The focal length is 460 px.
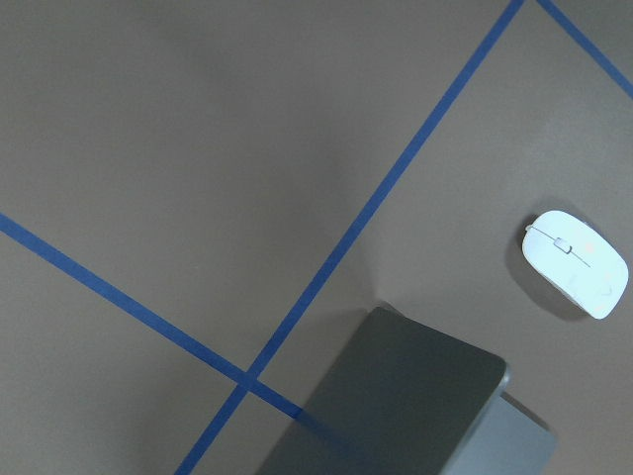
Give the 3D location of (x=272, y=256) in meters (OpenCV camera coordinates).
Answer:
(-0.034, 0.013, 0.352)

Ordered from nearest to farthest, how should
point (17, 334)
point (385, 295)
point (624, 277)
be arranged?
point (17, 334), point (385, 295), point (624, 277)

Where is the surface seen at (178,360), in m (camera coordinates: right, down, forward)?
(-0.102, 0.090, 0.339)

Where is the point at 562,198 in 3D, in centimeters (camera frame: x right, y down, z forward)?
(21.9, -3.7, 40.9)

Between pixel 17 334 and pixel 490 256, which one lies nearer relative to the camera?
pixel 17 334

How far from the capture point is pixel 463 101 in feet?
1.252

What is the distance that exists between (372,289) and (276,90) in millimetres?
172

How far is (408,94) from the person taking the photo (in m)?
0.371

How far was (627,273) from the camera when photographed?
0.404m

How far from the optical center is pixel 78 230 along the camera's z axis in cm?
32.0

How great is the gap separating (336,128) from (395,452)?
23.5cm

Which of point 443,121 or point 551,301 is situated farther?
point 551,301

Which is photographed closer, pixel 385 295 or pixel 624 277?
pixel 385 295

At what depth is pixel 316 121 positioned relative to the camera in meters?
0.355

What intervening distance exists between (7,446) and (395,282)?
30.4cm

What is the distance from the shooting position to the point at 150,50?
326mm

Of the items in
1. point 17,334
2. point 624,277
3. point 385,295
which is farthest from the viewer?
point 624,277

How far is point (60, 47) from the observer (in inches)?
12.29

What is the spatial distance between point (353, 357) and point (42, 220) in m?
0.239

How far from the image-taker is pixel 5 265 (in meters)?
0.310

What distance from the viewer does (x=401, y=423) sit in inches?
9.20

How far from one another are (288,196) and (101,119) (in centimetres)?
14.2

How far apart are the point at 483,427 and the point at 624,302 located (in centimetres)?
18.3
